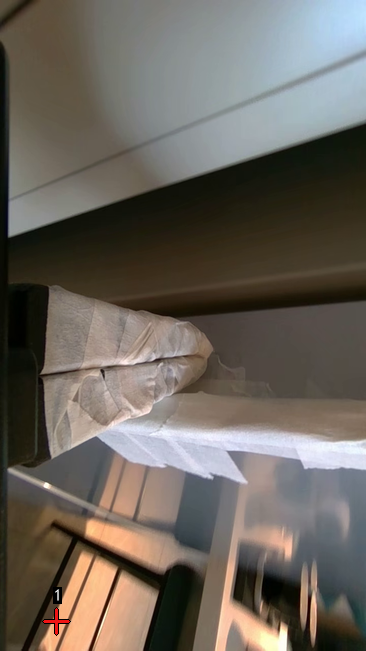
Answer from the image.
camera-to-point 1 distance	125 centimetres.
